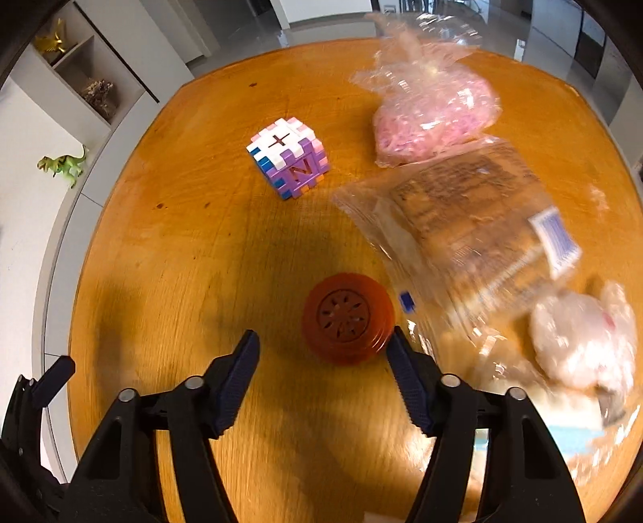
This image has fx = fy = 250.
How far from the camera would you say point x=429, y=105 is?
4.5 in
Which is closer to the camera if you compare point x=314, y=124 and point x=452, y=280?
point x=452, y=280
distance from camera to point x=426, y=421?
2.5 in
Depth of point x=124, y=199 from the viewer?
9.1 in
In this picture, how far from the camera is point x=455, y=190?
3.8 in
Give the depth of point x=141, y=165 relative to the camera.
9.6 in
